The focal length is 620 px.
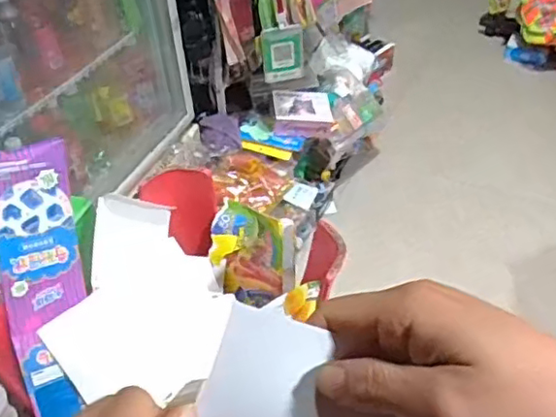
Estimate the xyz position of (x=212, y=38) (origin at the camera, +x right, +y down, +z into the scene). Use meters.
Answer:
(-0.146, -0.383, 1.393)

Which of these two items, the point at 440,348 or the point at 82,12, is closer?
the point at 440,348

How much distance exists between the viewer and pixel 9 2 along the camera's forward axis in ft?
3.426

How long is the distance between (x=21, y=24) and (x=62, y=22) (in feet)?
0.310

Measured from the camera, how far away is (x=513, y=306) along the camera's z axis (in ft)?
5.013

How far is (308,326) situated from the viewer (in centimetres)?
27.9

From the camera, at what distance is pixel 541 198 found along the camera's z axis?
1606mm

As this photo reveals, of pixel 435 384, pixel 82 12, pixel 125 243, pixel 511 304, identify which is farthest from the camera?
pixel 511 304

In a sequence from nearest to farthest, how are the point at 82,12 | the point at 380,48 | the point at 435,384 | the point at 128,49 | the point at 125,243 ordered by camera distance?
the point at 435,384 < the point at 125,243 < the point at 82,12 < the point at 128,49 < the point at 380,48

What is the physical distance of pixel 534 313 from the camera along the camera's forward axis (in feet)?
4.983

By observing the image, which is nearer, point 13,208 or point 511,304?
point 13,208

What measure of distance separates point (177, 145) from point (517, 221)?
892 millimetres

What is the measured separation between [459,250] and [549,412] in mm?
1446

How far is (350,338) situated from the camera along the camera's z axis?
0.273m

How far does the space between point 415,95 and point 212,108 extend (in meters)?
0.675

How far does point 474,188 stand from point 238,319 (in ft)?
4.953

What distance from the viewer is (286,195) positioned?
1501 mm

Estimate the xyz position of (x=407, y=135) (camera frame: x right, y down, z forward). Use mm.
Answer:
(379, -215, 1819)

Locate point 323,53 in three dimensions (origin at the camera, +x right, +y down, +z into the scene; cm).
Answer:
(12.8, -43.4, 173.8)

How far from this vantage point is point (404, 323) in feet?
0.836

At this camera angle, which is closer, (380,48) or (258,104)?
(258,104)

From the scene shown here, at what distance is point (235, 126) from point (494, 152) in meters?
0.717

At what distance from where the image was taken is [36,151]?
71.0 cm
